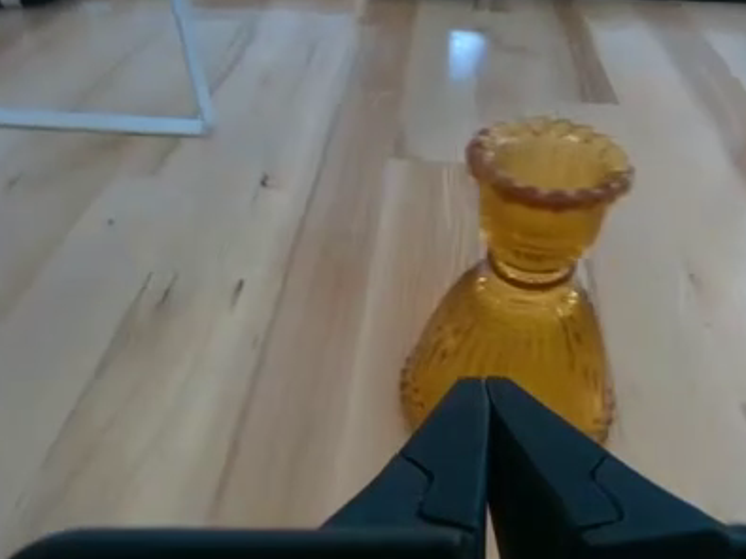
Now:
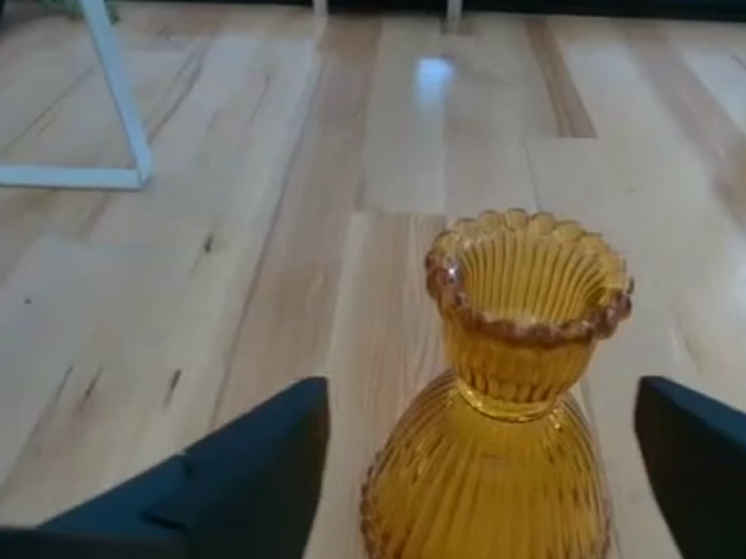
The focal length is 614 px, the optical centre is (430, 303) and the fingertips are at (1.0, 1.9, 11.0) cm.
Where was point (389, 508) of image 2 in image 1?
[424, 382]
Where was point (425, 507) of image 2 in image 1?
[456, 373]
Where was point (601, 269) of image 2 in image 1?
[609, 159]
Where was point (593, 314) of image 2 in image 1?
[601, 185]
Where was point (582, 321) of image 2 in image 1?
[593, 189]
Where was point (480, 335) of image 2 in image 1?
[510, 199]
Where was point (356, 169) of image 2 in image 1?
[394, 124]
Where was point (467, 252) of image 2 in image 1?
[500, 146]
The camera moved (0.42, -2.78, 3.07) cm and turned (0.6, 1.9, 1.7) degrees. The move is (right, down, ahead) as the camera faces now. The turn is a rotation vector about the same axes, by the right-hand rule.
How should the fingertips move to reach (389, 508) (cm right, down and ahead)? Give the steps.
In image 1: (424, 382)
Lens distortion: small
Corrected for the turn = (424, 382) rotated by (-0.6, -1.9, -1.7) degrees = (406, 389)
Shift in y = 389 - 508 = -119 px
Pixels from centre = 389 - 303 = 86 px
Depth = (focal length * move down - pixels from centre * move ahead) / shift = (614 * (-2.78) - 86 * 3.07) / (-119) = (-1706.92 - 264.02) / (-119) = -1970.94 / (-119) = 16.6 cm
Right of the camera = (x - centre x) * depth / focal length = (389 - 430) * 16.6 / 614 = -1.1 cm
Down from the camera = (y - centre y) * depth / focal length = (508 - 303) * 16.6 / 614 = 5.5 cm
From the fingertips = (right, down, depth) - fingertips = (-1.1, 5.5, 16.6) - (1.0, 1.9, 11.0) = (-2.1, 3.6, 5.6) cm
If I closed now, would that point be between the fingertips? no
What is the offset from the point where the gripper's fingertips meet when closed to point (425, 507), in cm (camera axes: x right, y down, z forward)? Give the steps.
In image 1: (456, 373)
Lens distortion: small
Corrected for the turn = (456, 373) rotated by (-0.6, -1.9, -1.7) degrees = (438, 379)
Shift in y = 379 - 507 = -128 px
Pixels from centre = 379 - 303 = 76 px
Depth = (focal length * move down - pixels from centre * move ahead) / shift = (614 * (-2.78) - 76 * 3.07) / (-128) = (-1706.92 - 233.32) / (-128) = -1940.24 / (-128) = 15.2 cm
Right of the camera = (x - centre x) * depth / focal length = (425 - 430) * 15.2 / 614 = -0.1 cm
Down from the camera = (y - centre y) * depth / focal length = (507 - 303) * 15.2 / 614 = 5.1 cm
From the fingertips = (right, down, depth) - fingertips = (-0.1, 5.1, 15.2) - (1.0, 1.9, 11.0) = (-1.1, 3.2, 4.2) cm
If I closed now, would that point be between the fingertips? no
